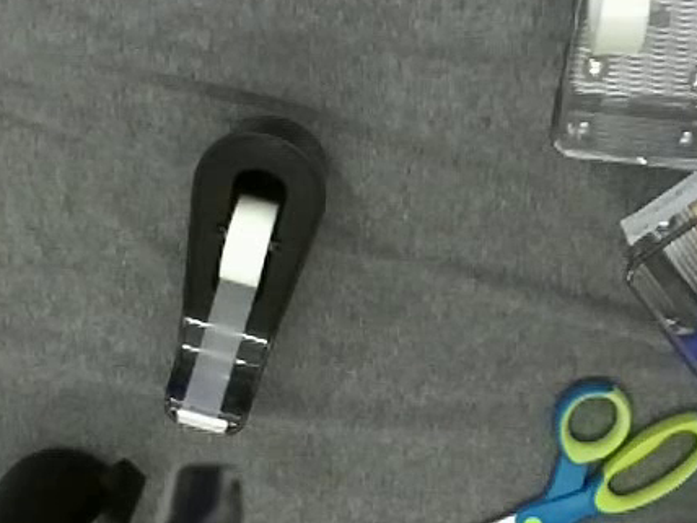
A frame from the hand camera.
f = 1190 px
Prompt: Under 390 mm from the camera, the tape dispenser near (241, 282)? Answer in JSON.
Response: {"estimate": false}

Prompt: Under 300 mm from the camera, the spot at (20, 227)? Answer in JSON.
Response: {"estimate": false}

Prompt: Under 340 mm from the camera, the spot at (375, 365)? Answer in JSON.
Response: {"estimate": false}

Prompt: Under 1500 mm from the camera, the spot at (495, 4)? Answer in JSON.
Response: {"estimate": true}

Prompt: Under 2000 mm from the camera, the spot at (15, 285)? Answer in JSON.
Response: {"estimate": true}

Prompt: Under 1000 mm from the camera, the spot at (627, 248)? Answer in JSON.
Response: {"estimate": true}

